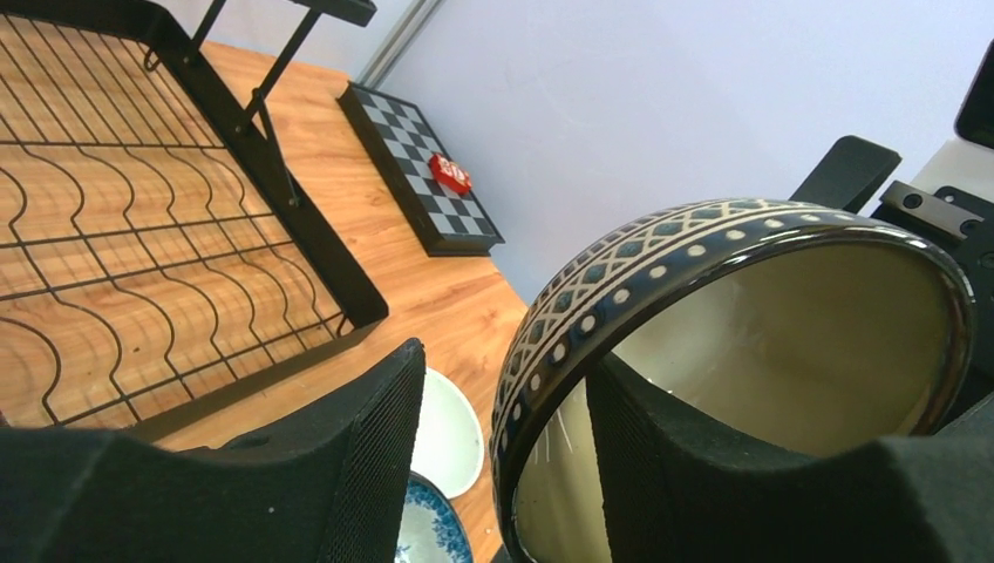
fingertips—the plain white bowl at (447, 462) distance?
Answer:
0.320 meters.
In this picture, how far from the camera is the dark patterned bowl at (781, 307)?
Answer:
0.136 meters.
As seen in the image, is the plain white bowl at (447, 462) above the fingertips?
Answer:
No.
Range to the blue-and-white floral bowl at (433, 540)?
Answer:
0.348 meters.
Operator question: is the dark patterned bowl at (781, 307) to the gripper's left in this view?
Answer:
No.
